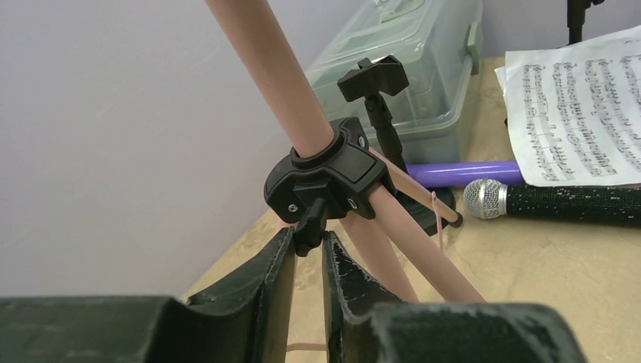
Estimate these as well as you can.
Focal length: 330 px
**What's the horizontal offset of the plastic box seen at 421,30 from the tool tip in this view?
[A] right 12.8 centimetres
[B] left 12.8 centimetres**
A

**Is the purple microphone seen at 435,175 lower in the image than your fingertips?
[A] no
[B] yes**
A

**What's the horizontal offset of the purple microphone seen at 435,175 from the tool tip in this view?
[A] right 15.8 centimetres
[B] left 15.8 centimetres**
A

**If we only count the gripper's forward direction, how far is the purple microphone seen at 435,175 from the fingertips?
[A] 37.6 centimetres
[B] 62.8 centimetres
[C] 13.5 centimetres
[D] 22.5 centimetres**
D

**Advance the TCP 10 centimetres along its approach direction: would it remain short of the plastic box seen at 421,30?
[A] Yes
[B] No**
A

